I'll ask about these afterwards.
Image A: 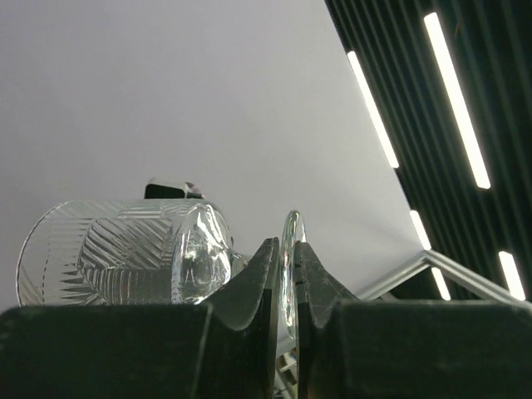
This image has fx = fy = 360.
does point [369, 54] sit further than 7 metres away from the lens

Nope

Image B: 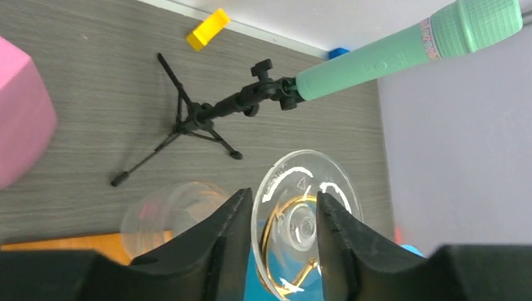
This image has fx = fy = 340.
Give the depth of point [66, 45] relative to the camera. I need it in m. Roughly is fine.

0.4 metres

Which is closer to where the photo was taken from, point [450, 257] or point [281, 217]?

Point [450, 257]

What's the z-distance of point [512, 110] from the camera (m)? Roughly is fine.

0.7 metres

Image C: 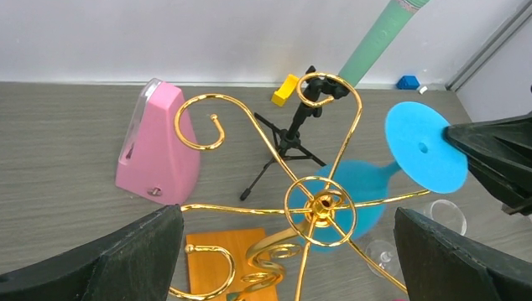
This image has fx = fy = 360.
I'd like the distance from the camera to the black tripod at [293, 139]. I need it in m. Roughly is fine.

0.6 metres

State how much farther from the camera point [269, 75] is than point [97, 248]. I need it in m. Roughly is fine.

0.7 metres

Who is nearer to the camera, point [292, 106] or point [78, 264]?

Point [78, 264]

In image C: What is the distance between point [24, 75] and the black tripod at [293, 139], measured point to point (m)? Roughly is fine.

0.5 metres

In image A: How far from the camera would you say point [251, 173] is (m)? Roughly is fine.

0.8 metres

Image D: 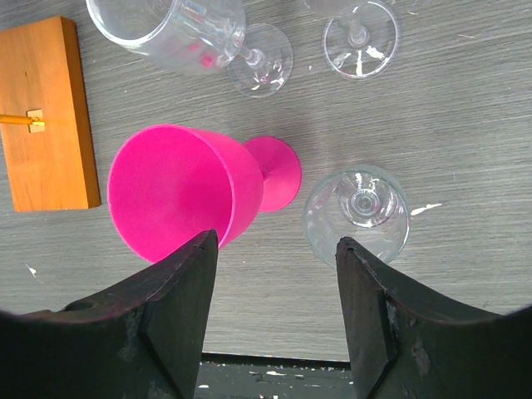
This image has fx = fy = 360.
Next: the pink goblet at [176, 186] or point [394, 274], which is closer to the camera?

Point [394, 274]

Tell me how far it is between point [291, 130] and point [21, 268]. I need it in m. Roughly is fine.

0.4 metres

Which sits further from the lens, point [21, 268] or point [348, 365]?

Point [21, 268]

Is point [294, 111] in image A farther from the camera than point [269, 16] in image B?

Yep

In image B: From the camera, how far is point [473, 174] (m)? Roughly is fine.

0.7 metres

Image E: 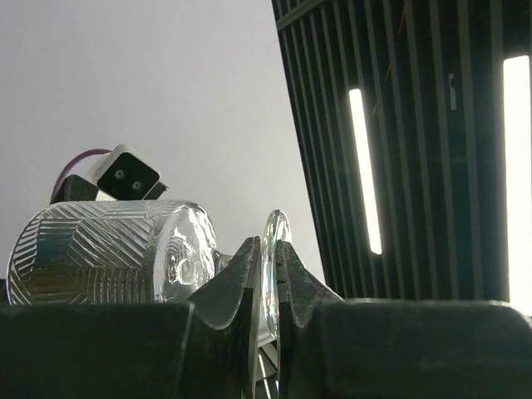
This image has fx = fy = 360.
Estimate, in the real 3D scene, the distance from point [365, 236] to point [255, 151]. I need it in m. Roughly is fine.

2.2 metres

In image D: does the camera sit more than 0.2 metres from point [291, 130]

Yep

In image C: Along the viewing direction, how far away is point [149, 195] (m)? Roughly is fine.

0.6 metres

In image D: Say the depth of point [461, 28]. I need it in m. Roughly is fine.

0.3 metres

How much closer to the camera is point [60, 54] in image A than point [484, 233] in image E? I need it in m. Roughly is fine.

1.2 metres

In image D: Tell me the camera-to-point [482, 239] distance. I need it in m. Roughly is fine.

0.3 metres

